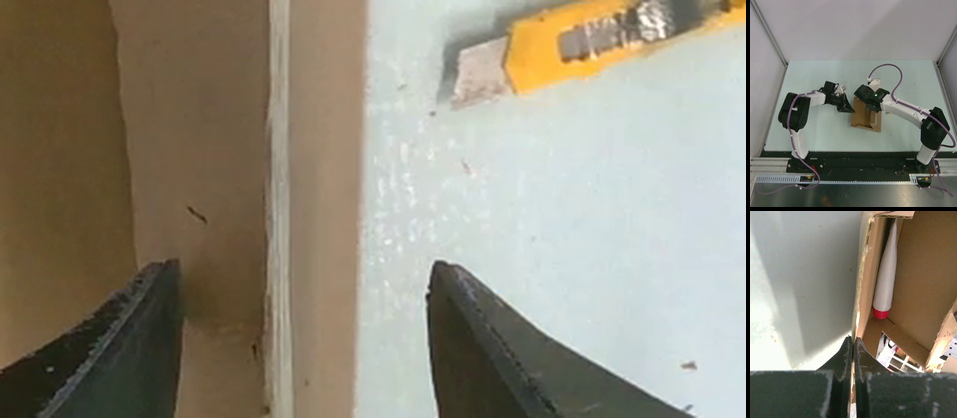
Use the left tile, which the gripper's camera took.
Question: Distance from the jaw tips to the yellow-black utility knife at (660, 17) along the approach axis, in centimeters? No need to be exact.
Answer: About 13 cm, forward only.

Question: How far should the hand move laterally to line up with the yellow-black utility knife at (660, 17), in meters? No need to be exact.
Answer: Approximately 0.11 m right.

